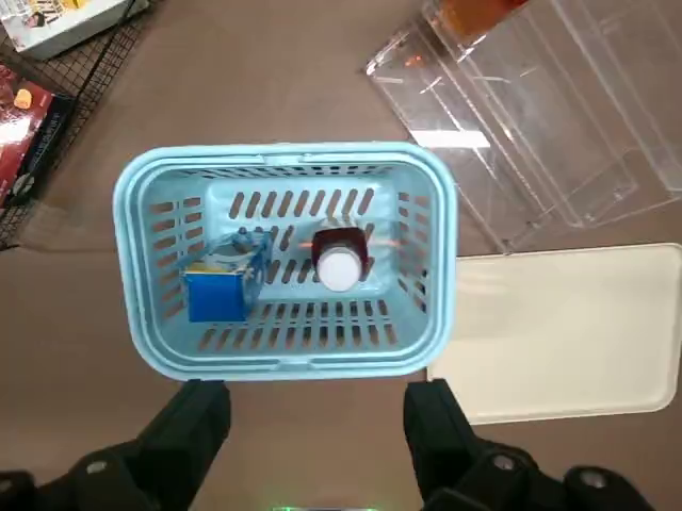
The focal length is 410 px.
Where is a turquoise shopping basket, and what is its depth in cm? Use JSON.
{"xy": [181, 197], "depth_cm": 47.8}
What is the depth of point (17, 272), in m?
0.575
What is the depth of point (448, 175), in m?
0.381
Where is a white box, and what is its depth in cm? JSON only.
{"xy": [44, 27], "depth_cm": 46.6}
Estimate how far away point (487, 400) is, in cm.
62.8
